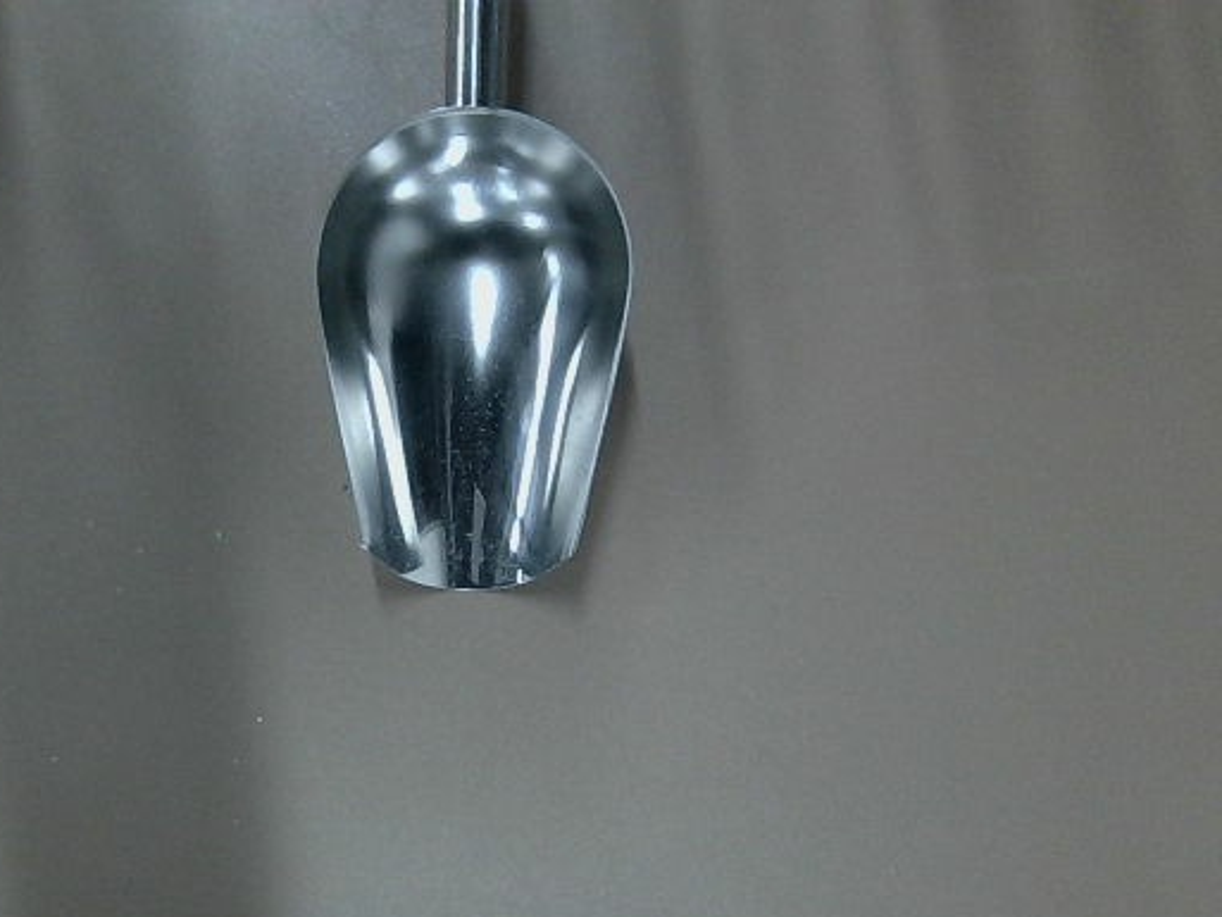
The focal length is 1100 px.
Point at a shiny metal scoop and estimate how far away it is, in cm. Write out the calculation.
Location: (472, 267)
Endpoints: (320, 294), (627, 294)
Size in the image = 627 - 320 = 307 px
Actual size ≈ 9.4 cm
Depth = focal length * actual size / size in the image = 1100 * 9.4 / 307 = 33.7 cm
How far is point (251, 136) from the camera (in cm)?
37.4
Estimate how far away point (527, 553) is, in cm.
35.1
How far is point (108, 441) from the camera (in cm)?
37.2
